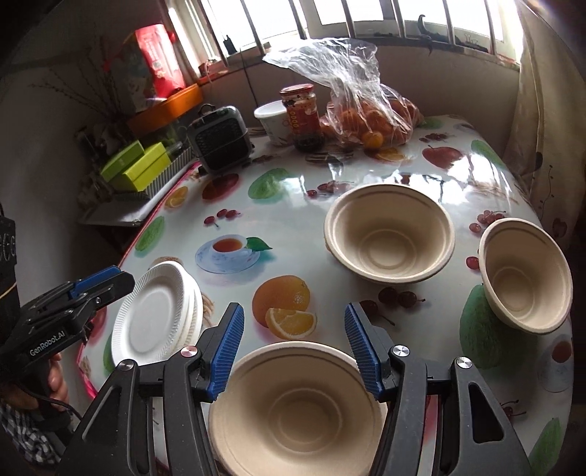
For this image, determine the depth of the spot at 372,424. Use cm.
around 11.0 centimetres
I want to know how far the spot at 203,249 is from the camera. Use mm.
around 323 millimetres
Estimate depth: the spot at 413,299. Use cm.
around 19.7 centimetres
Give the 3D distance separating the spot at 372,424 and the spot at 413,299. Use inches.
around 5.1 inches
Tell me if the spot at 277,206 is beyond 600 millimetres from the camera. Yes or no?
no
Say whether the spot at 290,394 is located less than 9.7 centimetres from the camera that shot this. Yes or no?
no
